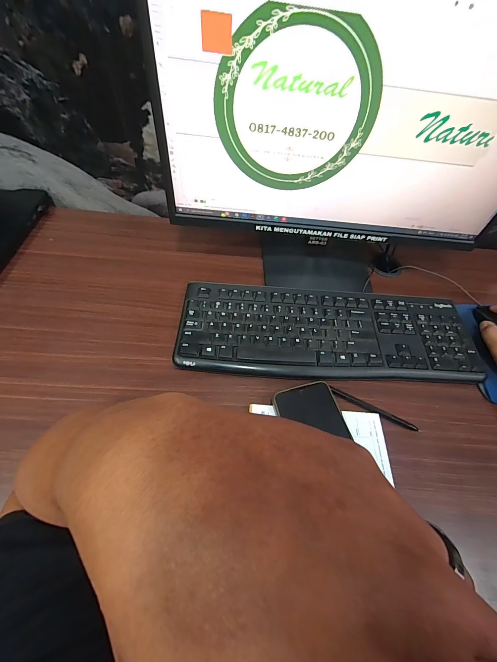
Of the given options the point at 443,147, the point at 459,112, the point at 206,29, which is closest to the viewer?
the point at 206,29

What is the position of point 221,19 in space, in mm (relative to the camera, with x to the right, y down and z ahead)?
(-26, -297, 261)

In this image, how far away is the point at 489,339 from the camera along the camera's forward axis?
416 millimetres

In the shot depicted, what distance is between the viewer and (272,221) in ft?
1.418

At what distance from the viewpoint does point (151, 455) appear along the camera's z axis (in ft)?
0.283

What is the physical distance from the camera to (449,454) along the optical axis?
353 millimetres

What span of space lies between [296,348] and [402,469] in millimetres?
192

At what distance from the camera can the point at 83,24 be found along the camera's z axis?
36.0 centimetres

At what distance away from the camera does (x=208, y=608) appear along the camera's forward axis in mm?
64

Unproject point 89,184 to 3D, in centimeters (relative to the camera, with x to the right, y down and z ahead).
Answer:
(-30.5, -28.2, 54.1)

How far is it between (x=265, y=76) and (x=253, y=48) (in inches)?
1.00

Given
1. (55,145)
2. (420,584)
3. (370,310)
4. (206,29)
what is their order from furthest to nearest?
(55,145) > (370,310) > (206,29) > (420,584)

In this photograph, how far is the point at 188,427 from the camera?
96 millimetres

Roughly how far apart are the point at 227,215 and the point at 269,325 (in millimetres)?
181

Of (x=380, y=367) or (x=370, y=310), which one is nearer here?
(x=380, y=367)

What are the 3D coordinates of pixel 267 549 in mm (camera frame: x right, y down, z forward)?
(5, 52, 68)

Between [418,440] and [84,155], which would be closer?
[418,440]

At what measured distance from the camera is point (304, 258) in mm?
514

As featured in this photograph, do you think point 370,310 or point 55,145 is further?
point 55,145

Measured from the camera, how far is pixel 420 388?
1.279ft

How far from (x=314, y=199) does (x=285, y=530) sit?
426 mm

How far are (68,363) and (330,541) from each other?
40.3cm

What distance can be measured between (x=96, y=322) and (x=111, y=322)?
0.065 feet
